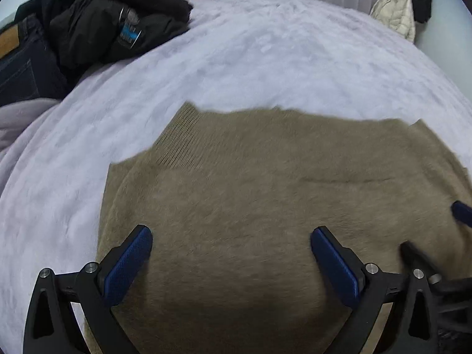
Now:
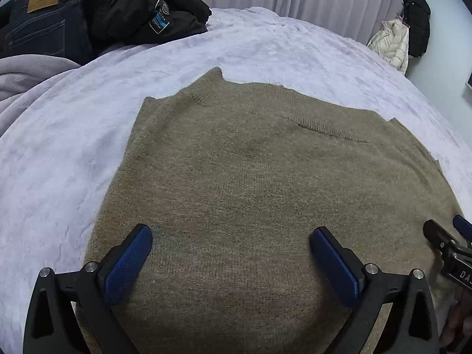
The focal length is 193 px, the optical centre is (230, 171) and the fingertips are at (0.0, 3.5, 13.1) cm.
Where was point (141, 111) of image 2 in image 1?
[107, 186]
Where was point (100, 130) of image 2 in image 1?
[74, 210]
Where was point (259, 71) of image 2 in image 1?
[249, 83]
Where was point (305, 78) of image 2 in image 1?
[310, 81]
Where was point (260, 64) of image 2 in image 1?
[250, 70]
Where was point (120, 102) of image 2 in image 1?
[90, 163]
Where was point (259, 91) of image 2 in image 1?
[246, 127]
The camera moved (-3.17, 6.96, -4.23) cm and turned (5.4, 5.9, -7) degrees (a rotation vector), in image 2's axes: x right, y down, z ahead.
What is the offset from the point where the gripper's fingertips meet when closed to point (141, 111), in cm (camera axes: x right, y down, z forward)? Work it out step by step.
In image 1: (107, 186)
Lens distortion: too large to triangulate
Estimated depth ~ 16.3 cm
Right of the camera ~ -8.4 cm
Down from the camera ~ -5.7 cm
From the fingertips = (right, down, depth) - fingertips = (-8.4, -5.7, 16.3) - (0.0, 3.5, 13.1) = (-8.4, -9.2, 3.2) cm
Between the fingers? no
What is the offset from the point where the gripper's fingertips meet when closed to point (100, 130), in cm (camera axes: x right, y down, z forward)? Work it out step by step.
In image 1: (74, 210)
Lens distortion: too large to triangulate
Estimated depth ~ 15.6 cm
Right of the camera ~ -12.9 cm
Down from the camera ~ -4.1 cm
From the fingertips = (right, down, depth) - fingertips = (-12.9, -4.1, 15.6) - (0.0, 3.5, 13.1) = (-12.9, -7.6, 2.5) cm
Between the fingers? no
